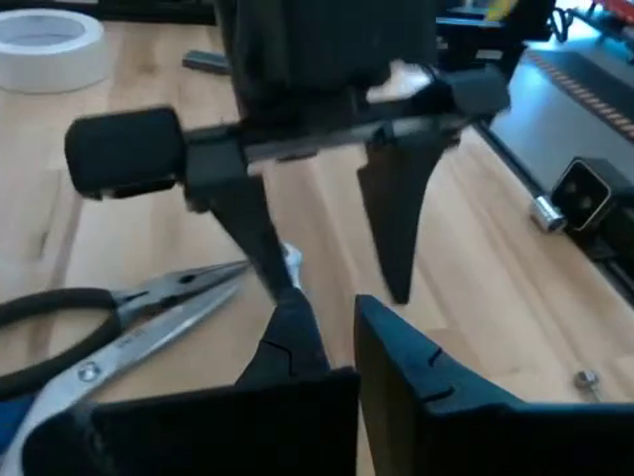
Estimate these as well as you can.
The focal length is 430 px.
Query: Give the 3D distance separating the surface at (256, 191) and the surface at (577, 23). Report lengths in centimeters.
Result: roughly 423.9 centimeters
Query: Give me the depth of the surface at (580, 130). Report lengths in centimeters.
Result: roughly 216.8 centimeters
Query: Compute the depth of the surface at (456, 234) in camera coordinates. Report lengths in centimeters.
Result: roughly 32.4 centimeters
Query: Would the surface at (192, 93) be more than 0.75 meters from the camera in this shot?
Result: no
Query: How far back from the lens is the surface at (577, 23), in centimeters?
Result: roughly 340.3 centimeters
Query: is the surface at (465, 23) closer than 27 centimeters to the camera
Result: no
